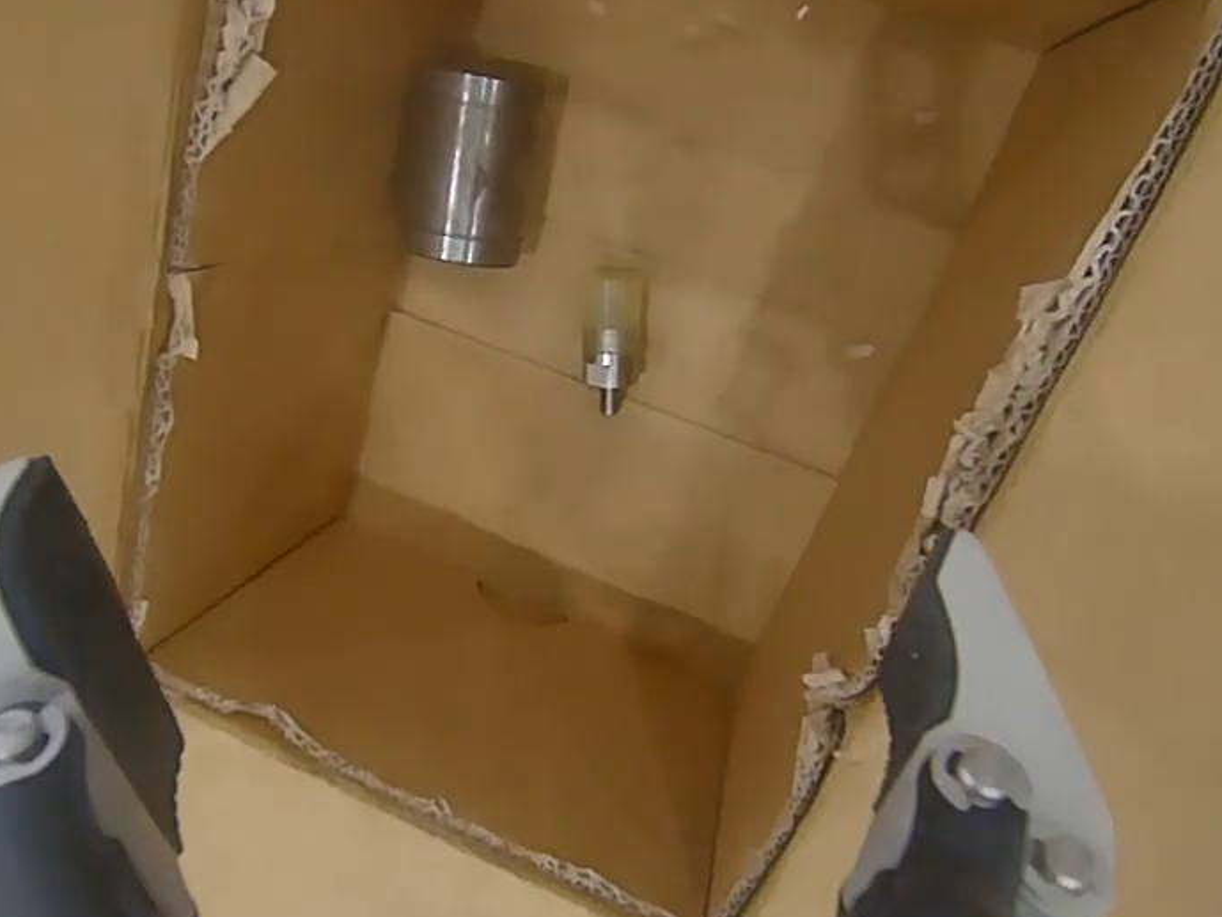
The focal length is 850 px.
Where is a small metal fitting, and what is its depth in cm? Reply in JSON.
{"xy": [609, 339], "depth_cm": 35.5}
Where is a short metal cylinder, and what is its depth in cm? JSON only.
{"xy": [467, 162], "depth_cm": 31.9}
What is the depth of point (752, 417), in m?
0.369
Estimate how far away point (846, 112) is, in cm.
32.0
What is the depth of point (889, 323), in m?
0.340
